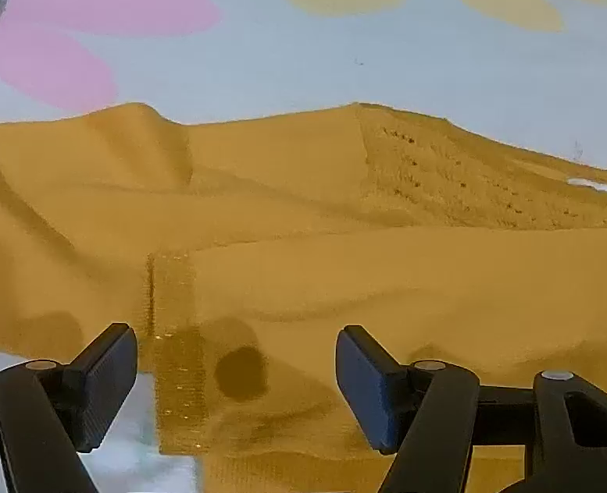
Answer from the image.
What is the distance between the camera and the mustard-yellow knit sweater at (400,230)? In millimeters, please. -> I'd estimate 239 mm.
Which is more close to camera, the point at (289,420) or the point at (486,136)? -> That's the point at (289,420).
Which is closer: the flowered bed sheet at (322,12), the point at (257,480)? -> The point at (257,480) is nearer the lens.
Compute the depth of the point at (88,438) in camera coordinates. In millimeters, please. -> About 104 mm from the camera.
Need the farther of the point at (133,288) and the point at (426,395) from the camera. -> The point at (133,288), I'd say.
